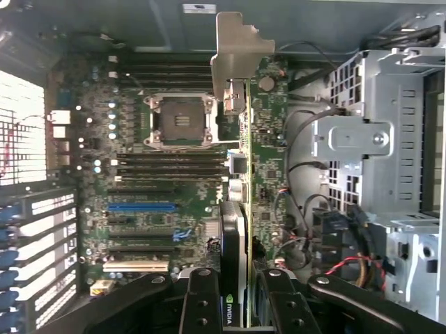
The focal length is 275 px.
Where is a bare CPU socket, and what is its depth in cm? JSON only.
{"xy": [180, 120], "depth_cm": 37.0}
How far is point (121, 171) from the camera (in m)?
0.365
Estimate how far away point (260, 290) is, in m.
0.104
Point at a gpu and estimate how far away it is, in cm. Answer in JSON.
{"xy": [244, 208], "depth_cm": 14.6}
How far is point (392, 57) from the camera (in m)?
0.247
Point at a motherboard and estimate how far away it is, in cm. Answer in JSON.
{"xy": [175, 175], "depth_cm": 37.1}
